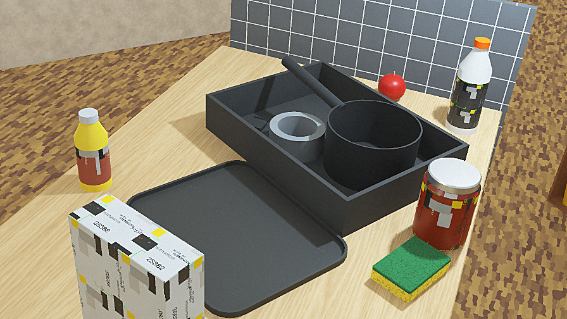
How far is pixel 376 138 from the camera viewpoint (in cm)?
127.9

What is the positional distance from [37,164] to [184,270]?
2.218 meters

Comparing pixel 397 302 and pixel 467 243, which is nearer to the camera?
pixel 397 302

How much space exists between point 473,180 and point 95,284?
563 millimetres

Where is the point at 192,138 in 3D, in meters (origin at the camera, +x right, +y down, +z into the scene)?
(-0.177, -0.041, 1.269)

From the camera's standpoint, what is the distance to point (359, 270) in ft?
3.267

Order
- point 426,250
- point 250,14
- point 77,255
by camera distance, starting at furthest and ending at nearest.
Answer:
point 250,14 → point 426,250 → point 77,255

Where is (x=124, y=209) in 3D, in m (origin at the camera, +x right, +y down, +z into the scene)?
(-0.184, 0.058, 0.764)

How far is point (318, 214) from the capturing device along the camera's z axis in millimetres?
1085

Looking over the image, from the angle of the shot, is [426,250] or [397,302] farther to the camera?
[426,250]

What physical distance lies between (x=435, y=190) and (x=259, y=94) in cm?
48.3

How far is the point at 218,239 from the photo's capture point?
1.027 metres

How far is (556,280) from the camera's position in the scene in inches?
92.60

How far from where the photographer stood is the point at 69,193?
1.103m

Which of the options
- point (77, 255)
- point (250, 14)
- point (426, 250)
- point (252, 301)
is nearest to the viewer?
point (77, 255)

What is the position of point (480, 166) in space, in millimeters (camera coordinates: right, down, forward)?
(377, 13, 1257)

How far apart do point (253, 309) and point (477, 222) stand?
6.123 ft

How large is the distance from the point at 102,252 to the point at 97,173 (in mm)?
379

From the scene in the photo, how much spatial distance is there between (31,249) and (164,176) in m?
0.265

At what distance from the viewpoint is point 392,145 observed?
1.268 m

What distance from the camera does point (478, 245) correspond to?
97.59 inches

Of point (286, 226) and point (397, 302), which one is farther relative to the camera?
point (286, 226)

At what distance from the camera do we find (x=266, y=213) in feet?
3.573
